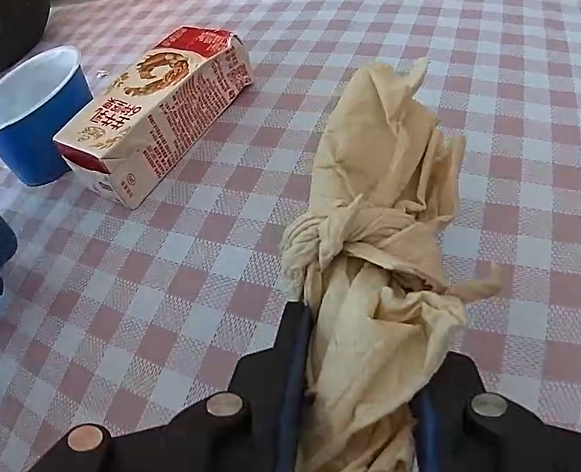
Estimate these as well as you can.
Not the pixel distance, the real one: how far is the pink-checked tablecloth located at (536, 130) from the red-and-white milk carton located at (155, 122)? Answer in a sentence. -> The 3D distance between the pink-checked tablecloth located at (536, 130) and the red-and-white milk carton located at (155, 122) comes to 18.5 centimeters.
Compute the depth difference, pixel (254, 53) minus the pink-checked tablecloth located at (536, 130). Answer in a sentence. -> The distance from the camera to pixel (254, 53) exceeds that to the pink-checked tablecloth located at (536, 130) by 9.3 centimeters.
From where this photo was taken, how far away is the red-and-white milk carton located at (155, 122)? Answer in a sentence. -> The red-and-white milk carton located at (155, 122) lies at roughly 21.4 centimeters from the camera.
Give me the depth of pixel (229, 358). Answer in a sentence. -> From the viewpoint of this photo, pixel (229, 358) is 16.5 centimeters away.
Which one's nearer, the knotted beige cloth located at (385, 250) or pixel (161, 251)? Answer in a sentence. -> Between the knotted beige cloth located at (385, 250) and pixel (161, 251), the lens is nearest to the knotted beige cloth located at (385, 250).
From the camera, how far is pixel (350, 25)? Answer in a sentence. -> Pixel (350, 25) is at a depth of 28.8 centimeters.
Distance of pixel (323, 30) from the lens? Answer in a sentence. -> From the viewpoint of this photo, pixel (323, 30) is 29.0 centimeters away.
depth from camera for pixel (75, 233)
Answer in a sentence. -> Seen from the camera, pixel (75, 233) lies at a depth of 22.3 centimeters.
